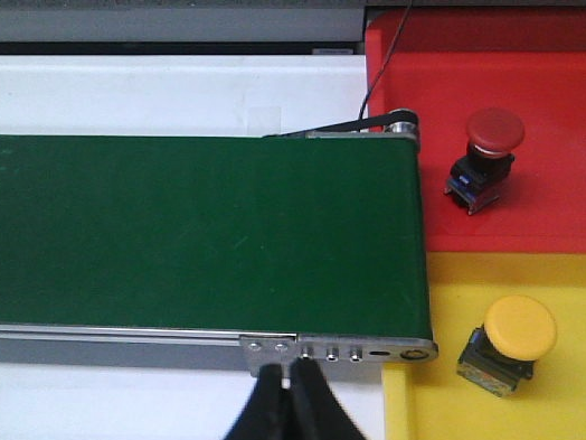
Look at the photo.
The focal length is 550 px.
In image terms, the vertical direction the red tray near column 564, row 67 must move to reach the yellow button near column 519, row 325 is down.
toward the yellow button near column 519, row 325, the camera-relative depth direction for the red tray near column 564, row 67: closer
The way the red button near column 494, row 129 must go, vertically in the frame, to land at the yellow button near column 519, row 325 is down.
The direction the red tray near column 564, row 67 must move sideways to be horizontally centred in the image is left.
